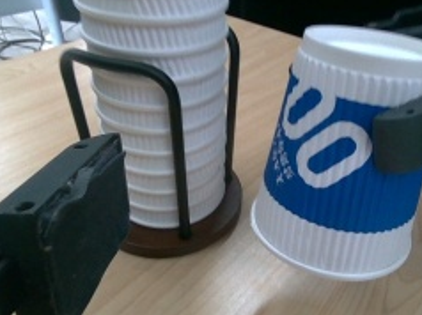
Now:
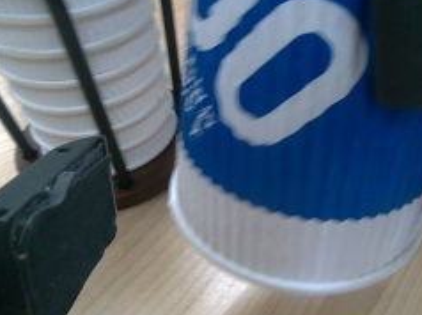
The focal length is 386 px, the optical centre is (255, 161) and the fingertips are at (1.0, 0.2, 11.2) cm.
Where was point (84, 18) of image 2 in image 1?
[185, 109]
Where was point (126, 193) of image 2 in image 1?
[185, 244]
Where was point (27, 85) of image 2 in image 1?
[131, 152]
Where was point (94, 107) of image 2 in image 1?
[178, 172]
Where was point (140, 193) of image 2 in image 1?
[196, 245]
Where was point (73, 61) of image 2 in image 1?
[173, 137]
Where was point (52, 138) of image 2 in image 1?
[140, 196]
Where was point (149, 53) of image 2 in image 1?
[217, 136]
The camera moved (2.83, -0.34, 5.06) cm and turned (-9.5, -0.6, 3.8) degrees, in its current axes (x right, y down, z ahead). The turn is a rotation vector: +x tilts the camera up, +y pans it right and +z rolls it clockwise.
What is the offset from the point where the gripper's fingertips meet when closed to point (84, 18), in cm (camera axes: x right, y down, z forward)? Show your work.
Same point in image 1: (185, 109)
Lens distortion: small
Without the rotation = (185, 109) rotated by (9.5, 0.6, -3.8) degrees = (181, 47)
Disparity in x = 181 - 84 = 97 px
Pixels from centre = 181 - 255 = -74 px
Depth = (focal length · move right - pixels from centre · move ahead) / disparity = (386 · 2.83 - (-74) · 5.06) / 97 = (1092.38 - (-374.44)) / 97 = 1466.82 / 97 = 15.1 cm
Right of the camera = (x - centre x) · depth / focal length = (84 - 255) · 15.1 / 386 = -6.7 cm
Down from the camera = (y - centre y) · depth / focal length = (18 - 161) · 15.1 / 386 = -5.6 cm
From the fingertips = (right, down, depth) - fingertips = (-6.7, -5.6, 15.1) - (1.0, 0.2, 11.2) = (-7.7, -5.8, 3.9) cm
If I closed now, would that point be between the fingertips? no
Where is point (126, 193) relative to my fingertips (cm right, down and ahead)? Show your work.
Same point in image 1: (185, 244)
Lens distortion: small
Without the rotation = (185, 244) rotated by (9.5, 0.6, -3.8) degrees = (194, 183)
Disparity in x = 194 - 126 = 68 px
Pixels from centre = 194 - 255 = -61 px
Depth = (focal length · move right - pixels from centre · move ahead) / disparity = (386 · 2.83 - (-61) · 5.06) / 68 = (1092.38 - (-308.66)) / 68 = 1401.04 / 68 = 20.6 cm
Right of the camera = (x - centre x) · depth / focal length = (126 - 255) · 20.6 / 386 = -6.9 cm
Down from the camera = (y - centre y) · depth / focal length = (193 - 161) · 20.6 / 386 = 1.7 cm
From the fingertips = (right, down, depth) - fingertips = (-6.9, 1.7, 20.6) - (1.0, 0.2, 11.2) = (-7.9, 1.5, 9.4) cm
If I closed now, would that point be between the fingertips? no
